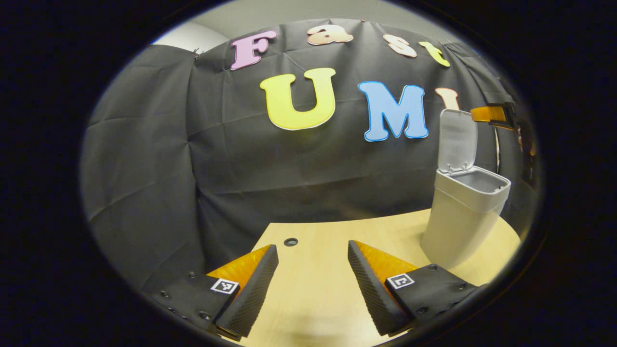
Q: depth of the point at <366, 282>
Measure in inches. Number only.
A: 3.1
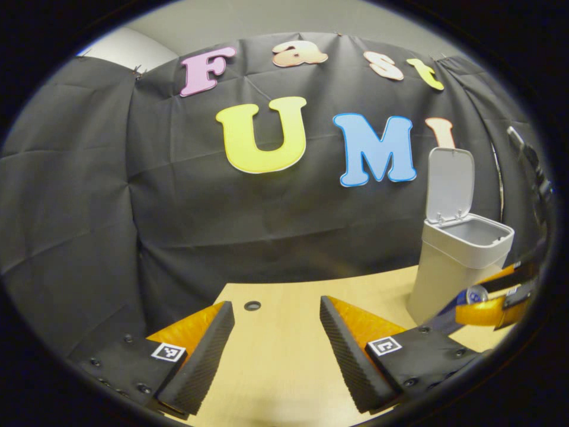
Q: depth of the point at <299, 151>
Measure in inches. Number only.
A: 30.6
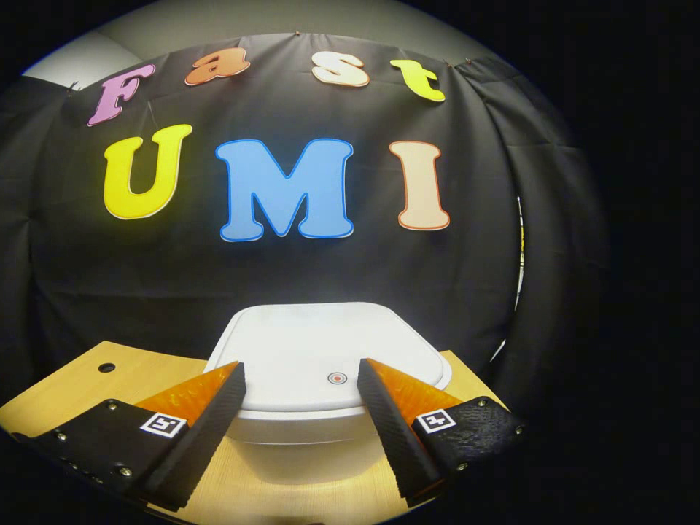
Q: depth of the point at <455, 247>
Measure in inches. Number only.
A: 26.3
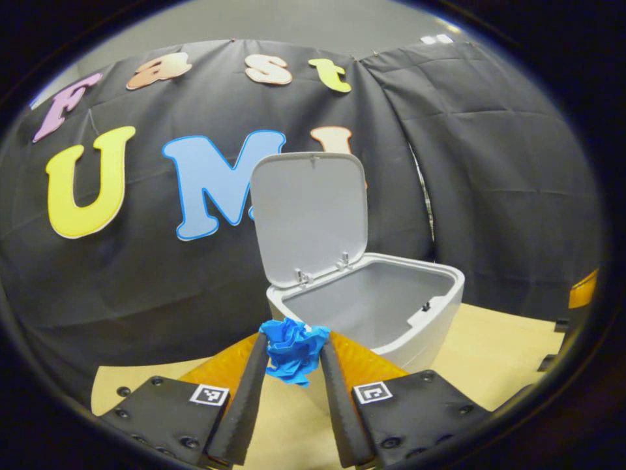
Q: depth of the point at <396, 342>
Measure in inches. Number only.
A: 7.0
